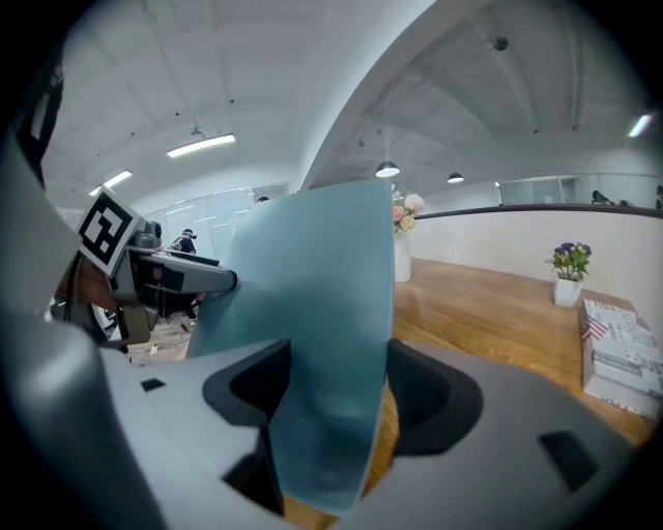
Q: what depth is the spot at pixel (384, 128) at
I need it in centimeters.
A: 283 centimetres
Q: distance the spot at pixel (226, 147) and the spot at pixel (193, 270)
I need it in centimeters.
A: 426 centimetres
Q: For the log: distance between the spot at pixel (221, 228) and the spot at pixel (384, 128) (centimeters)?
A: 433 centimetres
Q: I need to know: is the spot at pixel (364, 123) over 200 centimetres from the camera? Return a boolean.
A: True
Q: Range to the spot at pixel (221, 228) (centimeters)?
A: 296 centimetres
